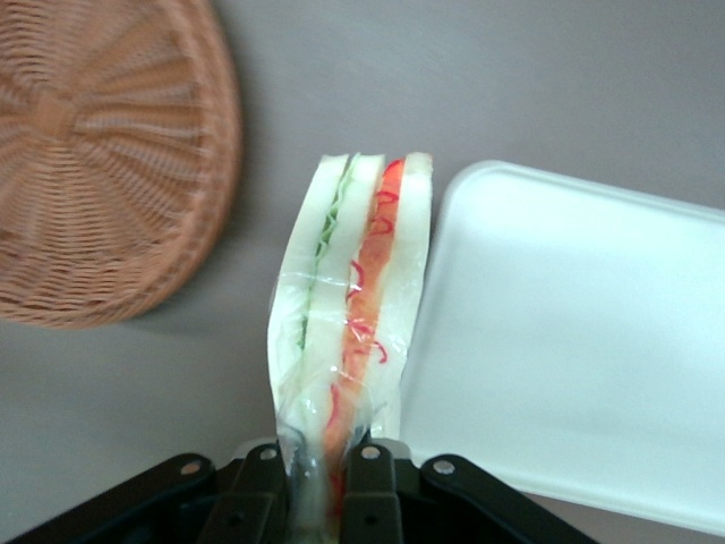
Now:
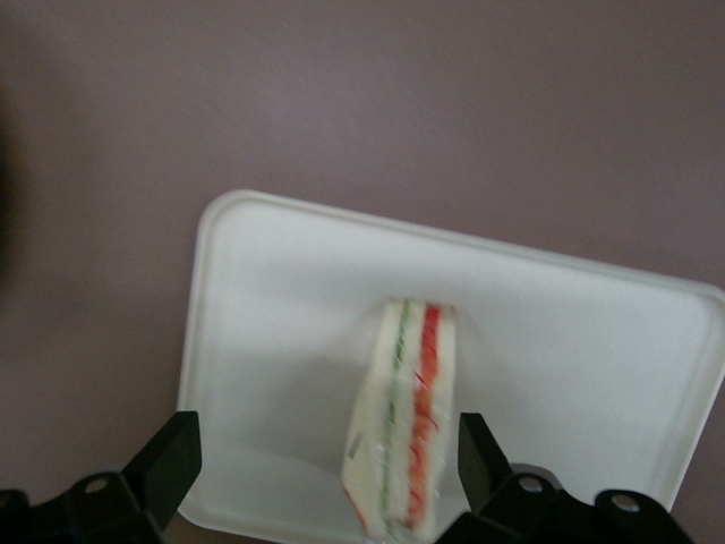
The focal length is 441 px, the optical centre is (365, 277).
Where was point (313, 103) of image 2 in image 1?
[564, 74]
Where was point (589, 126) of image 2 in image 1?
out of view
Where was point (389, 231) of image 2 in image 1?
[621, 201]
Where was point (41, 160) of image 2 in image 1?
[287, 127]
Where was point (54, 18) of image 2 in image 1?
out of view
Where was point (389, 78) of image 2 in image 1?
[646, 48]
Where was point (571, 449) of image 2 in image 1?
out of view
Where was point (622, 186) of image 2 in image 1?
out of view
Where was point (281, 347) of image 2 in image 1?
[500, 307]
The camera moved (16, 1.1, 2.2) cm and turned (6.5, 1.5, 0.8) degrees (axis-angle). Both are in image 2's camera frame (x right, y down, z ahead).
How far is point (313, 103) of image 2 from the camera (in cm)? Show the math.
Same point in image 1: (564, 74)
Lens distortion: small
Without the rotation = (564, 74) rotated by (-6.5, -1.5, -0.8) degrees = (540, 131)
Shift in x = 540 − 313 = 227 px
Pixels from centre = 540 − 365 = 175 px
Depth = (focal length × move right − pixels from centre × move ahead) ÷ shift = (441 × 16 − 175 × 2.2) ÷ 227 = (7056 − 385) ÷ 227 = 6671 ÷ 227 = 29.4 cm
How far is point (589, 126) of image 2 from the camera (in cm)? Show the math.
Same point in image 1: out of view, so can't triangulate
Depth ≈ 28.6 cm
